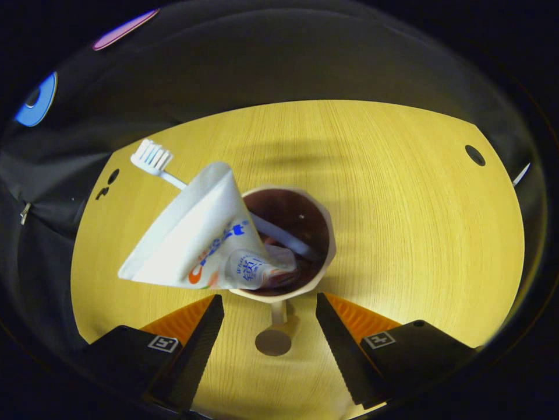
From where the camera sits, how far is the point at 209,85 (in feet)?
0.794

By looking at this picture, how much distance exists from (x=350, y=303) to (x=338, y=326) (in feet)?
0.105

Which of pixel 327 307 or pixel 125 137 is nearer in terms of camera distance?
pixel 327 307

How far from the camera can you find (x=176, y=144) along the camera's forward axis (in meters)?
0.333

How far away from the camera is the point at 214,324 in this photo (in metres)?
0.103

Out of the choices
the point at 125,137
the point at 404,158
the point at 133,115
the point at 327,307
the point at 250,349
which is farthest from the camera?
the point at 125,137

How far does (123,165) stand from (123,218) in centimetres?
20.9

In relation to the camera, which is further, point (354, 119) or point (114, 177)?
point (114, 177)

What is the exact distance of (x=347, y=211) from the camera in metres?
0.211

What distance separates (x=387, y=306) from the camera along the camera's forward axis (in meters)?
0.156

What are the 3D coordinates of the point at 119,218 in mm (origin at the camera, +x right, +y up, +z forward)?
(-334, -17, 285)

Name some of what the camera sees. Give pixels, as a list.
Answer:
- toothbrush [155,158]
- cup [309,221]

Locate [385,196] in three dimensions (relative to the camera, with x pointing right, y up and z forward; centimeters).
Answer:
(13.4, 2.0, 20.9)

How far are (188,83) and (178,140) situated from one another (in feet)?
0.504

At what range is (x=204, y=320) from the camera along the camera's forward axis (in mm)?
92

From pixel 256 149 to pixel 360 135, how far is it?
0.167 metres

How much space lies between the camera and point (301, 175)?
0.243 metres

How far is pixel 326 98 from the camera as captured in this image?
29.0cm
